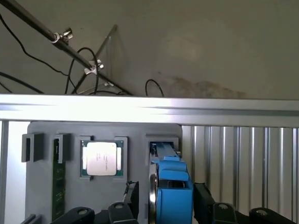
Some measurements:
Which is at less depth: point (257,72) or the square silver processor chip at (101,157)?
The square silver processor chip at (101,157) sits closer.

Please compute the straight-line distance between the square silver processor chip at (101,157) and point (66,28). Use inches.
Looks like 44.0 inches.

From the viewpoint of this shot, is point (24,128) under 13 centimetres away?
no

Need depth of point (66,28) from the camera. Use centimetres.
Looks like 114.5 centimetres.

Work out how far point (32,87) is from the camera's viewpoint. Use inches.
Point (32,87) sits about 44.6 inches away.

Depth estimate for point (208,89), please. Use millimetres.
I'd estimate 1134 millimetres.

